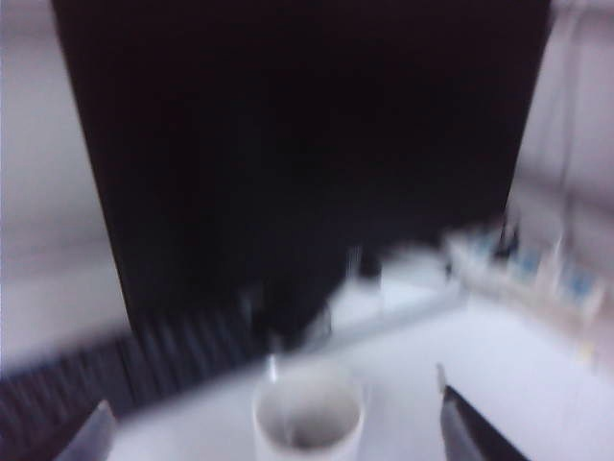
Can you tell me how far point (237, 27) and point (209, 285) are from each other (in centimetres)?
26.3

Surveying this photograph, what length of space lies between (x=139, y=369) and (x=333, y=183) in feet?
0.97

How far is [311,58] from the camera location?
407mm

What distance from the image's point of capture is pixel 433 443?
44.2 cm

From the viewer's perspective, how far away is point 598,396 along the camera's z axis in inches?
19.52

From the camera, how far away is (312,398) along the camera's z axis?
375 millimetres

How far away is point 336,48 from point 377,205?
0.647 ft

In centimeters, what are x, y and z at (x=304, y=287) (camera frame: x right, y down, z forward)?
(-1.4, 7.6, 58.9)

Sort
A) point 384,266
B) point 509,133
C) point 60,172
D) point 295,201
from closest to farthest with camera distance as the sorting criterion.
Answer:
point 295,201 < point 60,172 < point 509,133 < point 384,266

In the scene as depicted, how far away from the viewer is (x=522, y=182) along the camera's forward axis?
84.2cm

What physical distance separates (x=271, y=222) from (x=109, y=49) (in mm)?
223

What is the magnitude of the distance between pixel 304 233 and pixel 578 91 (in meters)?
0.54

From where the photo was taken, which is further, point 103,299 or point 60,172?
point 103,299

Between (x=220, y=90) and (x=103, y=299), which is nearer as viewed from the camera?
(x=220, y=90)

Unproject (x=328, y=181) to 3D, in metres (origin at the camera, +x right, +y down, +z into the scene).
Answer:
(0.015, -0.056, 0.488)

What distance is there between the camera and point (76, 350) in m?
0.50

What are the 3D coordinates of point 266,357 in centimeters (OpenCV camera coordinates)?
(-5.8, 15.0, 51.9)

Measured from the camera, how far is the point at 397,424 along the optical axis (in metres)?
0.46

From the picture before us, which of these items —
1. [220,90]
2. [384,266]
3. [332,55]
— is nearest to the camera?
[220,90]

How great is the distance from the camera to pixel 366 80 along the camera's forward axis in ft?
1.46

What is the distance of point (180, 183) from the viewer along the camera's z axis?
0.41m

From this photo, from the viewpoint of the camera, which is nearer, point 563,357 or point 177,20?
point 177,20

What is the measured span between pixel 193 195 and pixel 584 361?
19.93 inches
